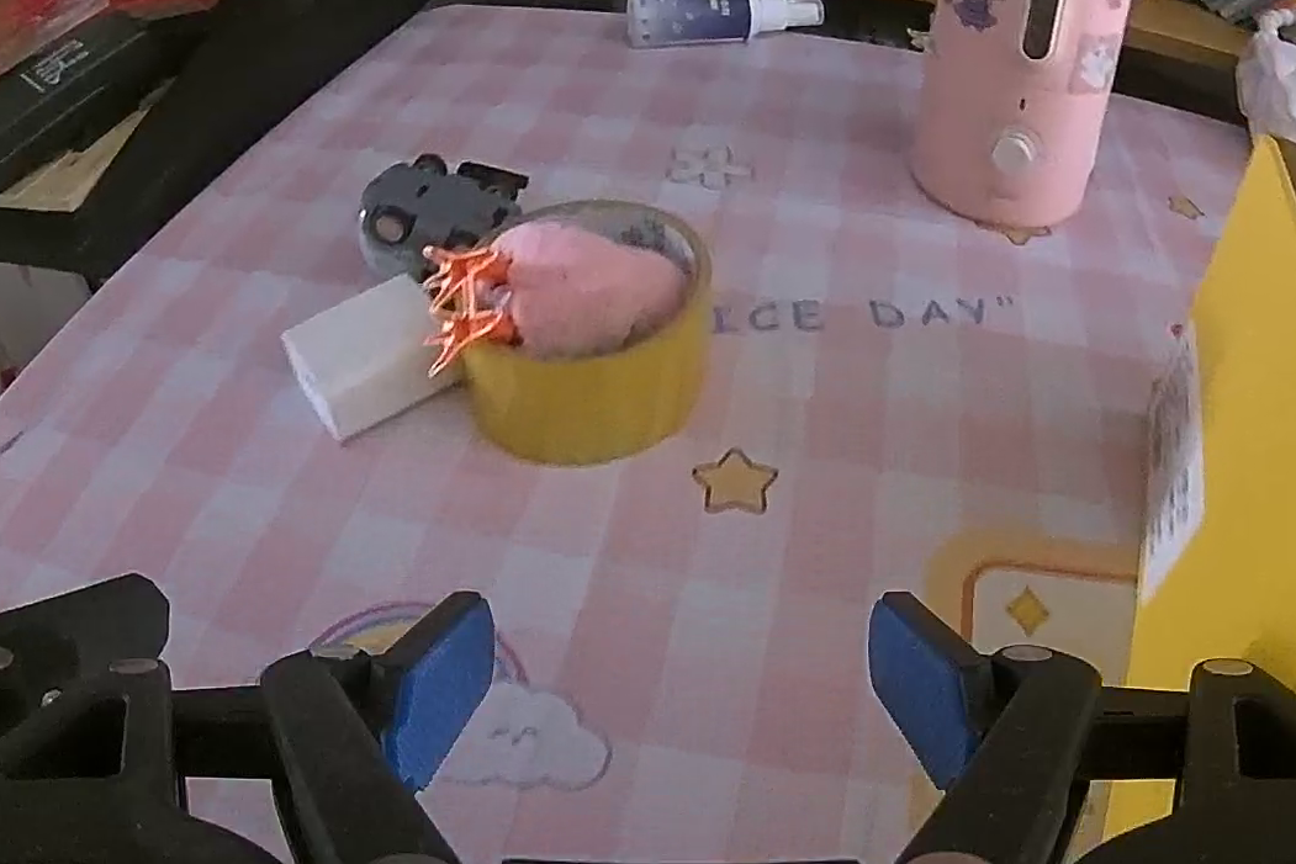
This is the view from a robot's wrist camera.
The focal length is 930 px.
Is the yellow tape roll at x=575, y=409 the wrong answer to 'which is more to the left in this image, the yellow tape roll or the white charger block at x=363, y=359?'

yes

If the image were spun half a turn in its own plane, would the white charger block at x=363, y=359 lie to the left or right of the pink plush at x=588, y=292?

right

